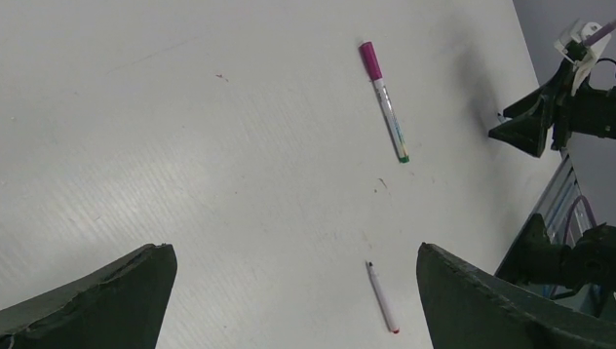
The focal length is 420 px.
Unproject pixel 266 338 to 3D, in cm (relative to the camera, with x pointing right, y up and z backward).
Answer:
(-3.5, -13.8, -34.9)

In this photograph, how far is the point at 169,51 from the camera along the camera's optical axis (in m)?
0.32

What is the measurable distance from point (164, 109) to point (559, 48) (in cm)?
45.7

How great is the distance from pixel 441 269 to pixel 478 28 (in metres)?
0.61

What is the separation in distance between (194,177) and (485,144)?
1.510 feet

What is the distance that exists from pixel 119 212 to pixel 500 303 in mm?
259

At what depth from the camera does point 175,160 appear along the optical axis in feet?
1.03

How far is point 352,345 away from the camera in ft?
1.35

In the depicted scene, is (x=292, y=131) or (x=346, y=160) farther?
(x=346, y=160)

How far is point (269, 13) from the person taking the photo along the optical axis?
390 mm

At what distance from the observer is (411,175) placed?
502mm

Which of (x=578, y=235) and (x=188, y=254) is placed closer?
(x=188, y=254)

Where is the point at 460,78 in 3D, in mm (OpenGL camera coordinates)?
(211, 132, -598)

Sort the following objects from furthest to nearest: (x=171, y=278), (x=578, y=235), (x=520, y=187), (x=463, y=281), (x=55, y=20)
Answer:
(x=578, y=235), (x=520, y=187), (x=55, y=20), (x=171, y=278), (x=463, y=281)

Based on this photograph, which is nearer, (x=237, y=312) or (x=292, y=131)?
(x=237, y=312)

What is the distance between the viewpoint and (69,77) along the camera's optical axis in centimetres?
27.5

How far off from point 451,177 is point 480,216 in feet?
0.28

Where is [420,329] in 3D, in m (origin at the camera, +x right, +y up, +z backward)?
(0.130, -0.179, -0.484)

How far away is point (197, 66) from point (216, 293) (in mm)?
179

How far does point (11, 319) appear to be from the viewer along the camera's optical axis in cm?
7.7

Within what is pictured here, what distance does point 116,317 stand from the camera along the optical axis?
10.1 centimetres

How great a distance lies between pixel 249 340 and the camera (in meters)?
0.34

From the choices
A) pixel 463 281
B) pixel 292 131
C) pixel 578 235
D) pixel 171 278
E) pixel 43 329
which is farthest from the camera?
pixel 578 235
